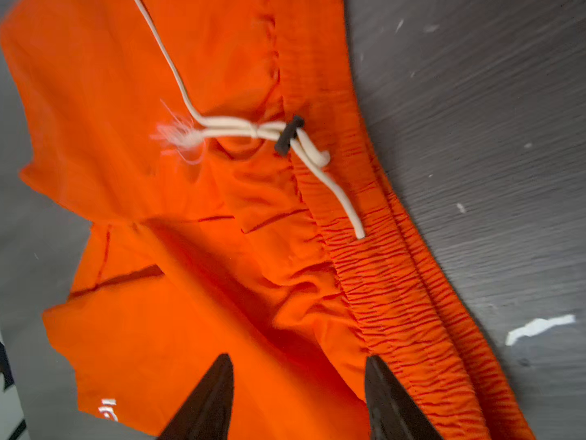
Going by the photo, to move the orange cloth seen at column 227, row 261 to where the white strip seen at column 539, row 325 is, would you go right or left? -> right
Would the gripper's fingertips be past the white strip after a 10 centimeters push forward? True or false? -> true
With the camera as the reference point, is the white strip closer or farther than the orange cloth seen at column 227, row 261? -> closer
